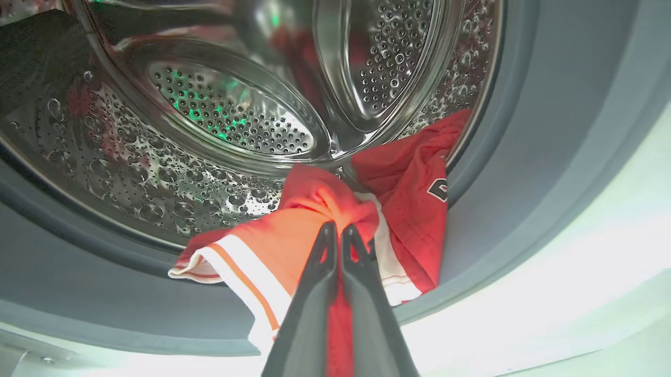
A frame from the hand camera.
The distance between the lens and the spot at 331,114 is 17 in.
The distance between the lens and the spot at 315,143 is 18 in.
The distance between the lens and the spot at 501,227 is 5 in.
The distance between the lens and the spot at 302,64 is 15 in.
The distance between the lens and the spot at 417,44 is 14 in.
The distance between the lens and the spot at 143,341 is 7 in.
